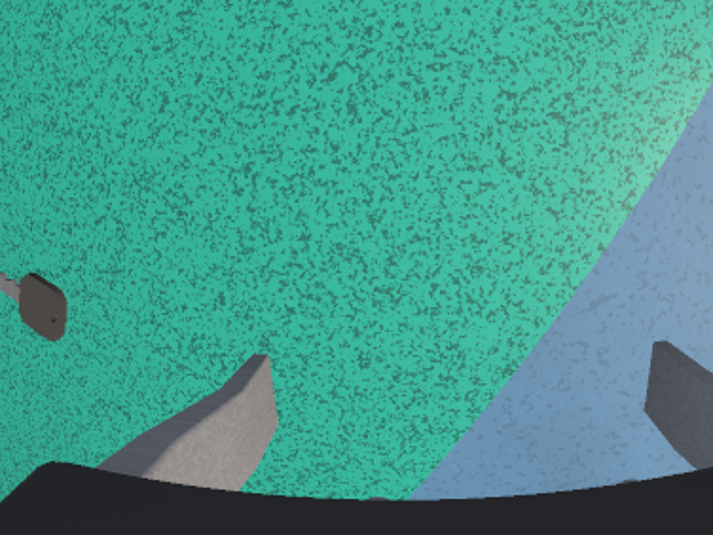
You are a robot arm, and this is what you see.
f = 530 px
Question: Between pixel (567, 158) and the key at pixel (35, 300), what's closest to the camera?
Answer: pixel (567, 158)

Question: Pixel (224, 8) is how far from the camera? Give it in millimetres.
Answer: 134 mm

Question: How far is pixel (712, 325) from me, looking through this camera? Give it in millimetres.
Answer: 139 mm

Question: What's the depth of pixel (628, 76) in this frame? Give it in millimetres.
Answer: 120 mm

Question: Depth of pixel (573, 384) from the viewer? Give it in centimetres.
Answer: 15.3 cm

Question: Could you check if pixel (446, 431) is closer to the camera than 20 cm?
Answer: yes

